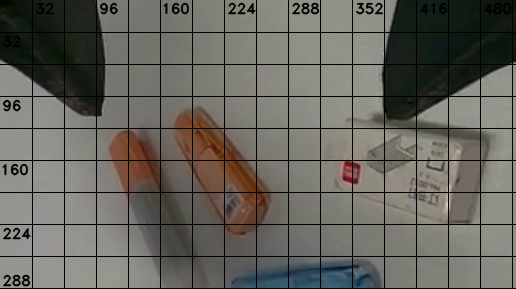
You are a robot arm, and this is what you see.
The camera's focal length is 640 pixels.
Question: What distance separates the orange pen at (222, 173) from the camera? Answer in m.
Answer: 0.324 meters

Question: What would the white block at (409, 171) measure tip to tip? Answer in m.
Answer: 0.054 meters

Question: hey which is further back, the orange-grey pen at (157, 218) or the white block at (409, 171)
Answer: The orange-grey pen

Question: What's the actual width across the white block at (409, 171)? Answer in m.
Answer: 0.031 meters

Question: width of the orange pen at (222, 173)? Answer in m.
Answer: 0.027 meters

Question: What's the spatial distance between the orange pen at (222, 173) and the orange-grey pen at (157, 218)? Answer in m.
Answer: 0.066 meters

